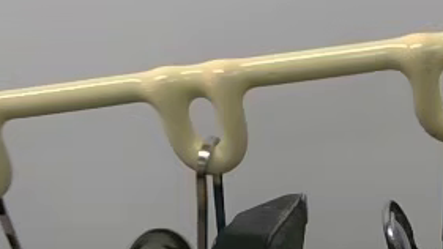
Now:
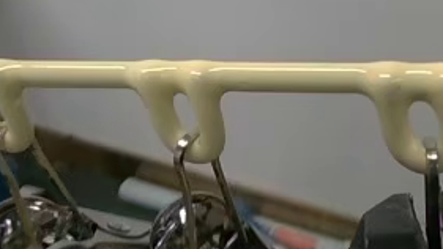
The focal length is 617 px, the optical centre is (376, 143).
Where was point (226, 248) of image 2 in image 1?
on the gripper
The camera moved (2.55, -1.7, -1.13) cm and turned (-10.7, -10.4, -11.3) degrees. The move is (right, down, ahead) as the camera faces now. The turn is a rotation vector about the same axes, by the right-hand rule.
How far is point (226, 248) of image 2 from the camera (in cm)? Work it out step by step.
Same point in image 1: it moves with the camera, so can't triangulate
Depth ~ 11.4 cm
